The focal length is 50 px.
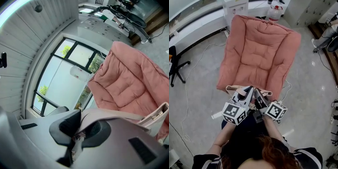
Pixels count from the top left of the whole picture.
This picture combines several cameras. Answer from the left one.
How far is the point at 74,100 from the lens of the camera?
1.82 metres

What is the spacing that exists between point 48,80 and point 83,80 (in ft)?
4.70

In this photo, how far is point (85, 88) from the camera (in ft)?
6.28

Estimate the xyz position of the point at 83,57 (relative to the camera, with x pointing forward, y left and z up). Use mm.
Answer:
(1788, 11, 1022)

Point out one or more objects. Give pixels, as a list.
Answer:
- metal buckle [157,115]

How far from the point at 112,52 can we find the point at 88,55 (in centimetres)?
159.7

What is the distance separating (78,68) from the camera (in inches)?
48.32

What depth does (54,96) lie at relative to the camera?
1735mm

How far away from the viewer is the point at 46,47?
1.30 metres

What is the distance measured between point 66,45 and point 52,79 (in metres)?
1.58

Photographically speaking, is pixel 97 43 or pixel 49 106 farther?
pixel 49 106

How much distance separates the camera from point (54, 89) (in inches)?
68.05

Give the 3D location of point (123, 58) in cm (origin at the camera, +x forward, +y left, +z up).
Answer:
(35.6, -35.4, 22.8)

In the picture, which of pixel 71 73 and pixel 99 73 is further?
pixel 71 73

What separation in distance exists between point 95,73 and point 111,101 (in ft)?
1.36

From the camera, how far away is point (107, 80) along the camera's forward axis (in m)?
0.56

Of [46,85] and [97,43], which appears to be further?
[46,85]

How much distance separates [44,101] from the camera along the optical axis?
5.466 feet
